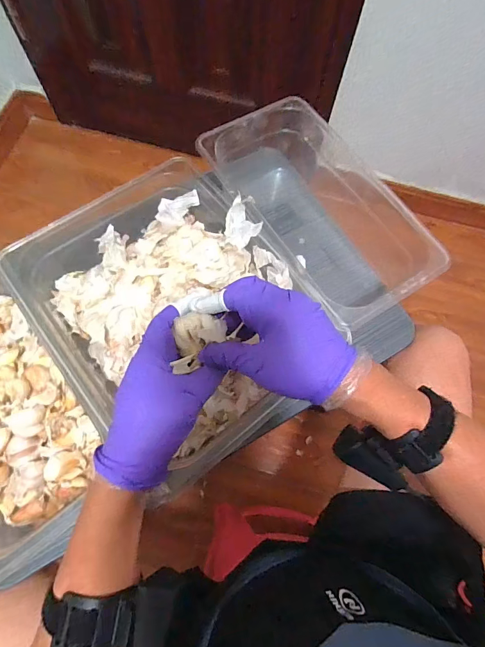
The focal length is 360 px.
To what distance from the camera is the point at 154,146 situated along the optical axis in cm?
123.5

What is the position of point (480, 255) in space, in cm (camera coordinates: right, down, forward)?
(71.8, -20.6, 109.2)

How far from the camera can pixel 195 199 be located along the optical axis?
1.527 ft

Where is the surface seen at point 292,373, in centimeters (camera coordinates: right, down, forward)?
(4.3, 4.3, 30.7)

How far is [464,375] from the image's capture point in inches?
18.53

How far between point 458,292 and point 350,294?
657 mm

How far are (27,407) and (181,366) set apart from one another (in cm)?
19.3

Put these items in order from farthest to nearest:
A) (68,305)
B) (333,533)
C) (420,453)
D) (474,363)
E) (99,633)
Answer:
(474,363)
(333,533)
(68,305)
(420,453)
(99,633)

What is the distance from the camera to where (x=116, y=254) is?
43.4 cm

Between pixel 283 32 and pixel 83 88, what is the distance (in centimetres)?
64.3

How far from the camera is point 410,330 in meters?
0.49

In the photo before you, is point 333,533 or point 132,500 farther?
point 333,533

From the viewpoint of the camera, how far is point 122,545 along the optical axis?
0.27m

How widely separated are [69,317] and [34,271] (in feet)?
0.23

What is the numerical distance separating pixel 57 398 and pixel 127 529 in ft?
0.60

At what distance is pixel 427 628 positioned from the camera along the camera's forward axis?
0.37 m

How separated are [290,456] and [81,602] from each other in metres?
0.69

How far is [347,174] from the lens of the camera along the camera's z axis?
19.49 inches

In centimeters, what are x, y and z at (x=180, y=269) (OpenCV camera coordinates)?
(-7.5, -6.6, 43.8)

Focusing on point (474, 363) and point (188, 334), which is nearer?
point (188, 334)

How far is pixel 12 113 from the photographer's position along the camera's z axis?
1.12 meters

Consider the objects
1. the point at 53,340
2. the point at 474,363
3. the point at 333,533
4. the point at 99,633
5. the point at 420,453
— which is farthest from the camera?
the point at 474,363

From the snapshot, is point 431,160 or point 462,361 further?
point 431,160
